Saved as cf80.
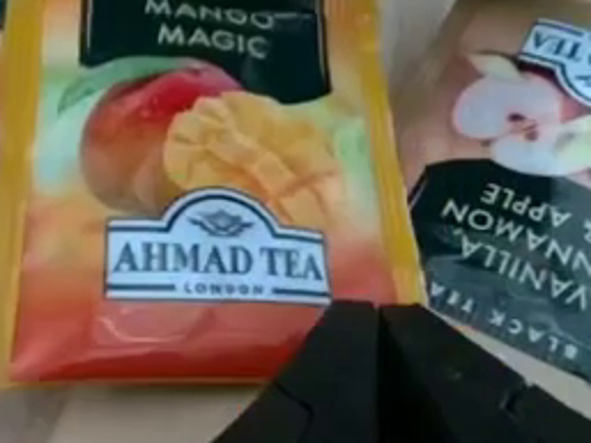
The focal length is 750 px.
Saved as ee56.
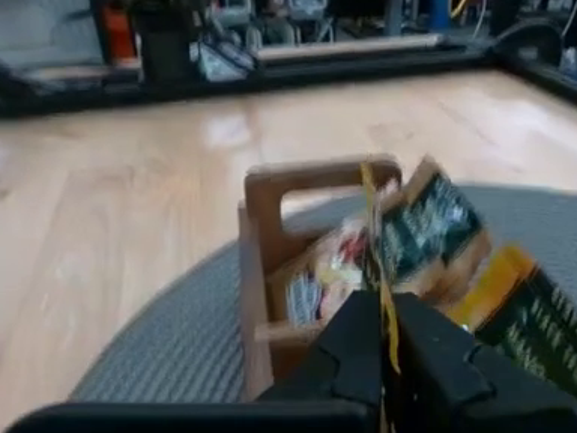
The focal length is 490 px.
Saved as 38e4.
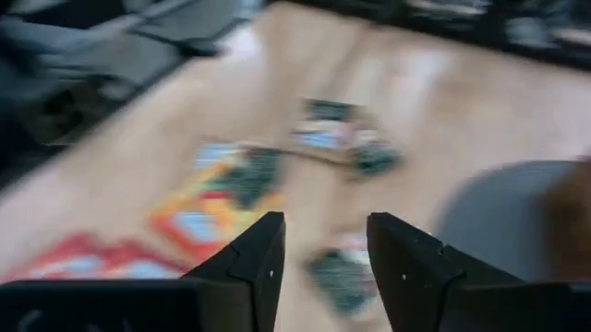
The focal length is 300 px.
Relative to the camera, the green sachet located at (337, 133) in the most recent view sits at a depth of 30 centimeters.
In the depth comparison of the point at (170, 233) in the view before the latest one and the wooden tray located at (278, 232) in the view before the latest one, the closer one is the wooden tray located at (278, 232) in the view before the latest one.
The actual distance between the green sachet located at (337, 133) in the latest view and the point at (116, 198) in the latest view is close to 20 centimeters.
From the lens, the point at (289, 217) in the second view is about 30 centimeters away.
